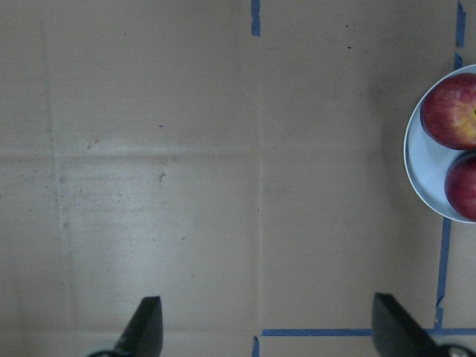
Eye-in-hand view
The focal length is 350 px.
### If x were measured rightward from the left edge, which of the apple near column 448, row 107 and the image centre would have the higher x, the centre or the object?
The object.

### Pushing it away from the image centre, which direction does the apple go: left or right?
Right.

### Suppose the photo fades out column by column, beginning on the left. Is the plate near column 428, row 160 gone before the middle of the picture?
No.

